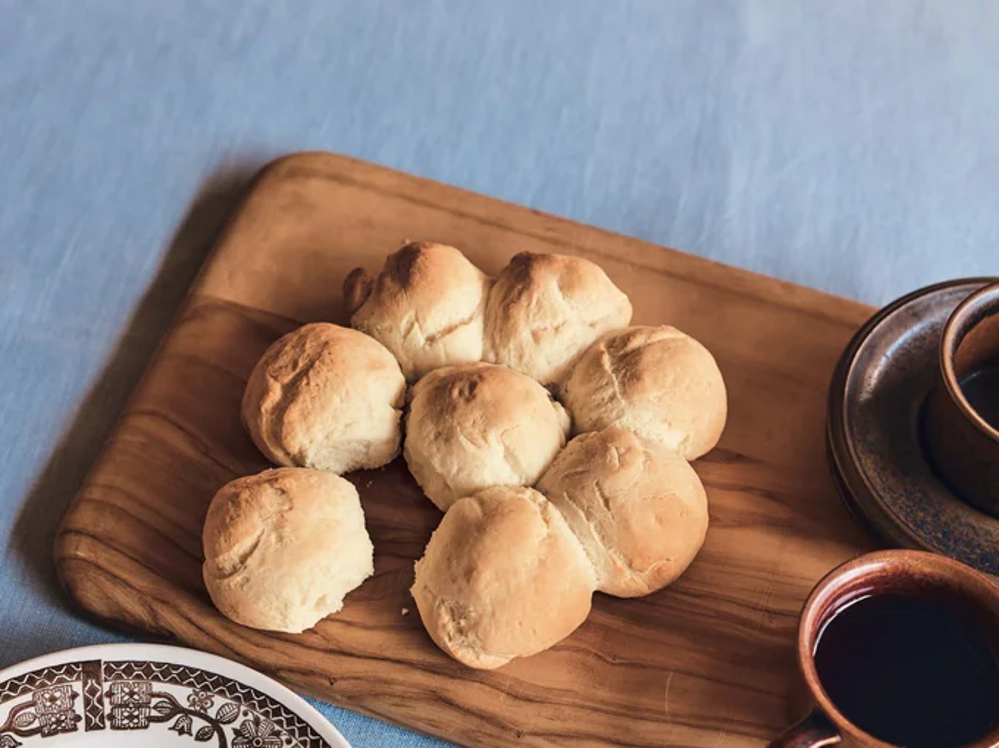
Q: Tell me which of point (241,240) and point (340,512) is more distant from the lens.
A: Point (241,240).
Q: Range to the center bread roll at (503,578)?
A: 24.7 in.
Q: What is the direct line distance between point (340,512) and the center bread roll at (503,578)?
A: 2.9 in.
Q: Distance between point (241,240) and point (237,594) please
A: 7.7 in.
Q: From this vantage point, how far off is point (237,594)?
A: 25.0 in.
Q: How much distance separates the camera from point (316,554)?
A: 25.1 in.
